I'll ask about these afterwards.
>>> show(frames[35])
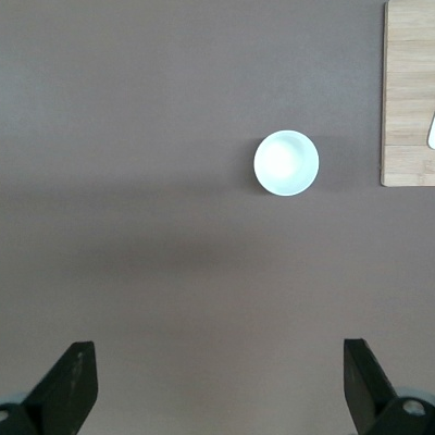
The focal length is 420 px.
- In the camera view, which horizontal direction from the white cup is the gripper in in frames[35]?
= left
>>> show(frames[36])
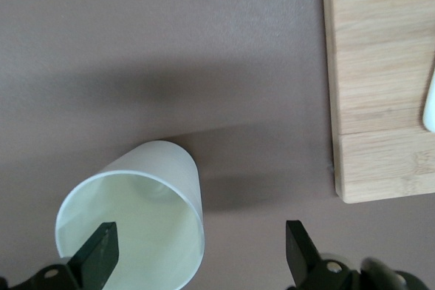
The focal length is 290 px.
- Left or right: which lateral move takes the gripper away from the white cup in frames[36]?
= right
